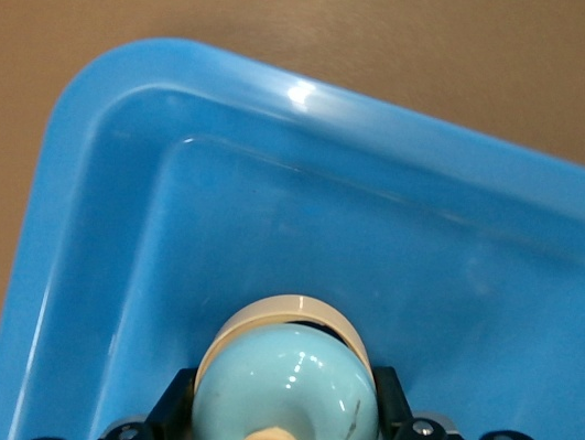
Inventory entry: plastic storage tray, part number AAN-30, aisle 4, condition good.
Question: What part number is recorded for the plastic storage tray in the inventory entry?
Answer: AAN-30

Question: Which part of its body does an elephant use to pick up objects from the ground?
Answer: Its trunk

Question: Let me check the distance from the spot @ (285, 405) to pixel (139, 55). Give it in cm.
Answer: ~10.3 centimeters

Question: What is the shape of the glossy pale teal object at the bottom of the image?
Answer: The visible part of the object is rounded, like a dome.

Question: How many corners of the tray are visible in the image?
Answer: One corner

Question: Find the depth of pixel (139, 55). Give it in cm.
Answer: ~11.9 centimeters

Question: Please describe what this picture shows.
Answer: The picture shows a glossy pale teal object and a cream-coloured curved band between black gripper parts, above a shiny blue plastic tray on a brown surface.

